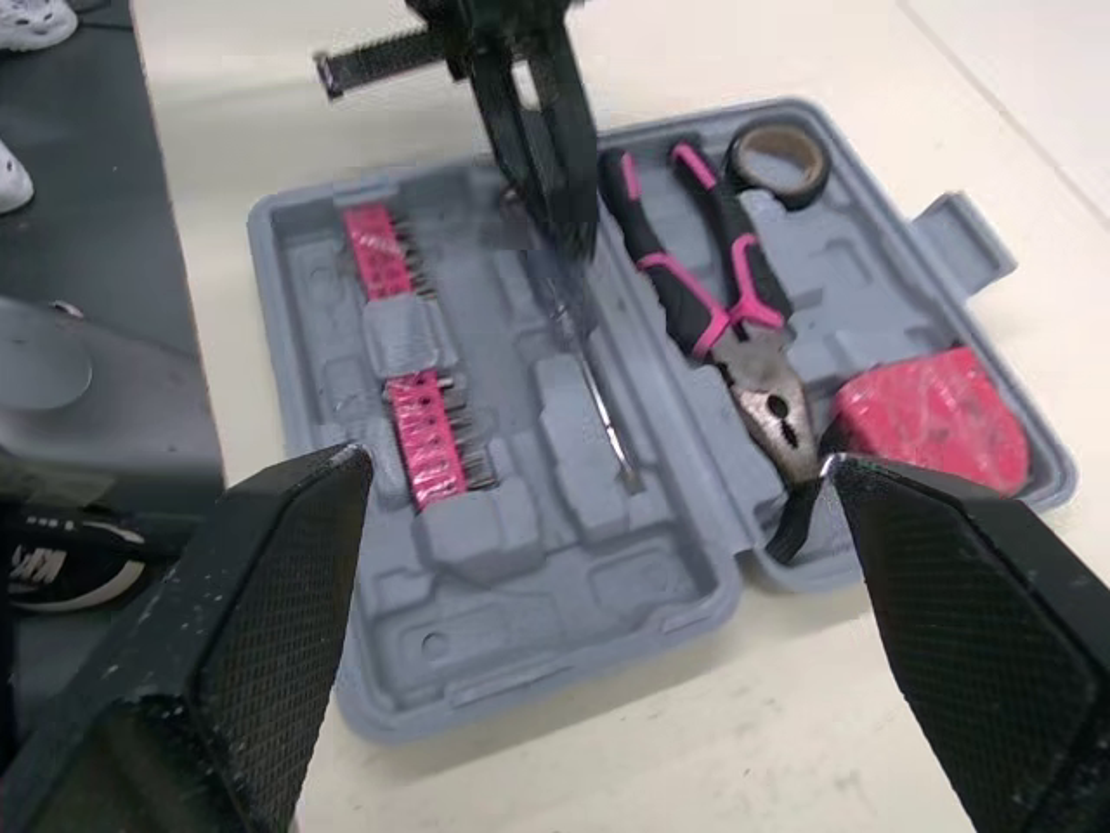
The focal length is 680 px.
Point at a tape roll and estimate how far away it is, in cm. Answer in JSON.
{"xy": [776, 139], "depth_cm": 29.5}
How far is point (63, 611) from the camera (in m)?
0.845
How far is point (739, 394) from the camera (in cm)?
23.3
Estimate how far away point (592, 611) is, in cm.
21.1
